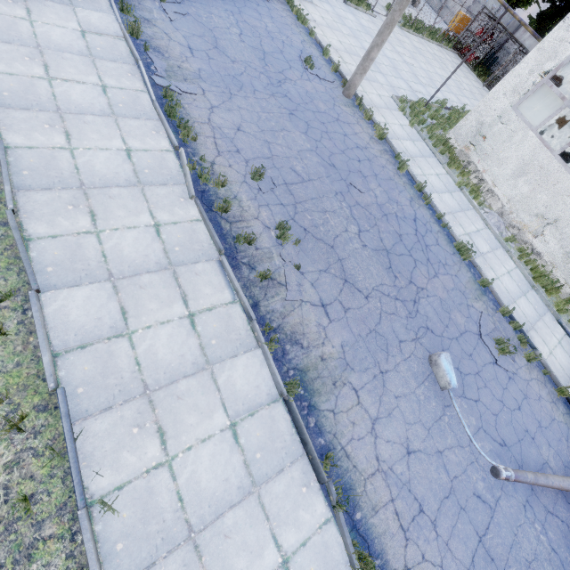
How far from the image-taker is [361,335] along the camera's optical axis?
664 cm

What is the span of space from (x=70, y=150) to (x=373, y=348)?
7565mm

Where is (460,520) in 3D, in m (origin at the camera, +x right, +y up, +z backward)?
(3.47, -4.64, -5.62)

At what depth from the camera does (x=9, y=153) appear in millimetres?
5074

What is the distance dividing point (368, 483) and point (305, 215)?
20.0 feet

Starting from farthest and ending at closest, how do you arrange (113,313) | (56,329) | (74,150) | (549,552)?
(549,552), (74,150), (113,313), (56,329)

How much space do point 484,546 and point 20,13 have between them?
1524 cm

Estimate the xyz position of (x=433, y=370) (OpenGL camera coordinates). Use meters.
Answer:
(3.67, -2.10, -7.05)

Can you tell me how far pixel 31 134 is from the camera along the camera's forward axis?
5.41m

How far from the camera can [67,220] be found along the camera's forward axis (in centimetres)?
498

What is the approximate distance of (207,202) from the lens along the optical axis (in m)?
6.46

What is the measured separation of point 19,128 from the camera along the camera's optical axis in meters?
5.36

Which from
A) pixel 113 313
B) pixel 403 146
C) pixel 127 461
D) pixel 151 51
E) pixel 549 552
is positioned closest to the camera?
pixel 127 461

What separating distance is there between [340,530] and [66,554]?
3766 mm

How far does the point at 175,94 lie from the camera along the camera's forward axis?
761 centimetres

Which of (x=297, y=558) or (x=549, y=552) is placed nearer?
(x=297, y=558)

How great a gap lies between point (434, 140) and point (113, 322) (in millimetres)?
16043

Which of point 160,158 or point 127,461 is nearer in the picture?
point 127,461

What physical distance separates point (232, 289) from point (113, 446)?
3.11 metres

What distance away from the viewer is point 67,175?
5.35 m

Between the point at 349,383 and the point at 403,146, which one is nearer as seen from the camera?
the point at 349,383

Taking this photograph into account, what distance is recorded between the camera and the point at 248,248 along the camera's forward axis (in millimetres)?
6375

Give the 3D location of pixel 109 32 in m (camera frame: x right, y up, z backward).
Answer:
(-4.64, 6.69, -7.55)
